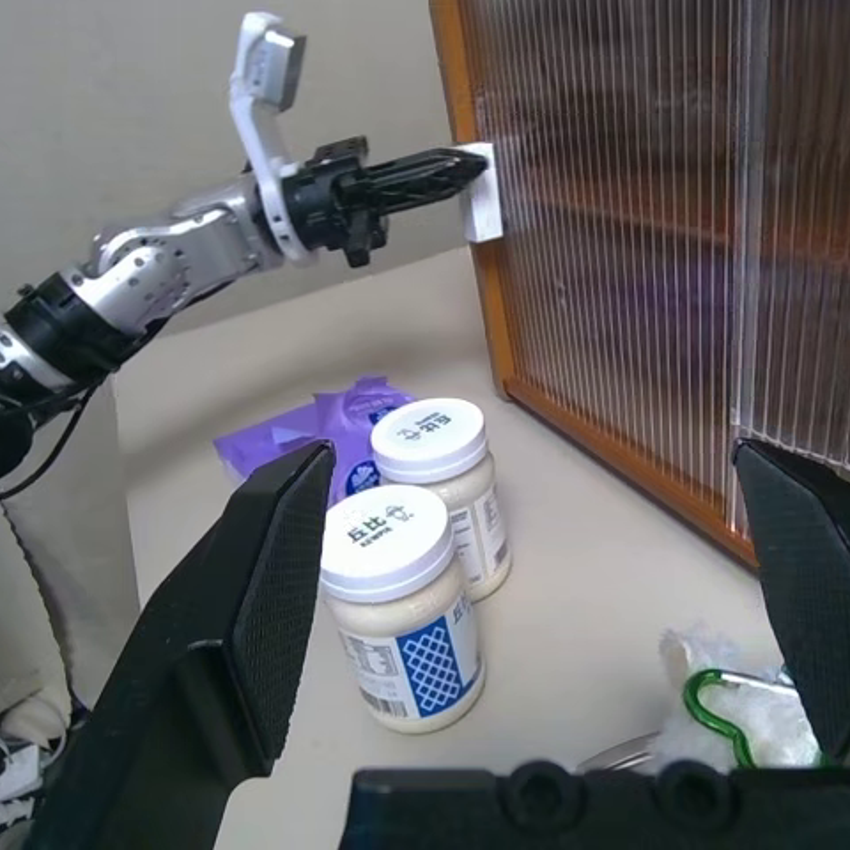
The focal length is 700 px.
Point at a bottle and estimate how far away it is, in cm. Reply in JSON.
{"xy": [392, 579], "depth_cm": 25.8}
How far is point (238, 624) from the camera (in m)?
0.069
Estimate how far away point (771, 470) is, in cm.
9.7
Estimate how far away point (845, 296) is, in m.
0.245
